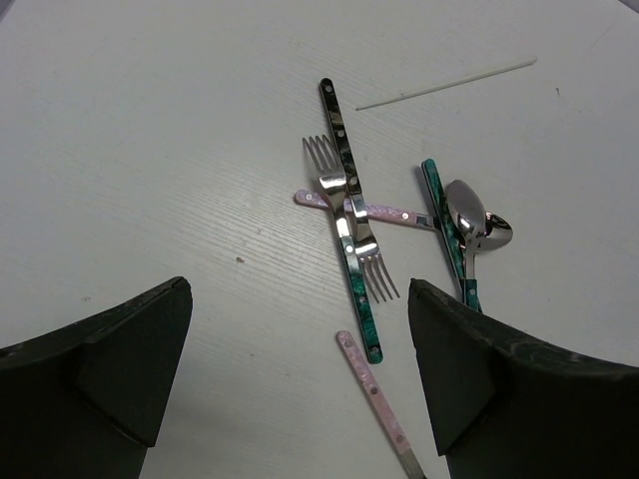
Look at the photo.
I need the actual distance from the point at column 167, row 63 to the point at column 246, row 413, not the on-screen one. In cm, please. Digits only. 30.3
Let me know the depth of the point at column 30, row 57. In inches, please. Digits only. 12.3
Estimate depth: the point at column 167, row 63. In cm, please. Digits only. 33.8
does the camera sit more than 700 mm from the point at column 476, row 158 No.
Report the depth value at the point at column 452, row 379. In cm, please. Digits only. 10.1
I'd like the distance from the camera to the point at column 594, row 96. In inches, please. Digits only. 17.8
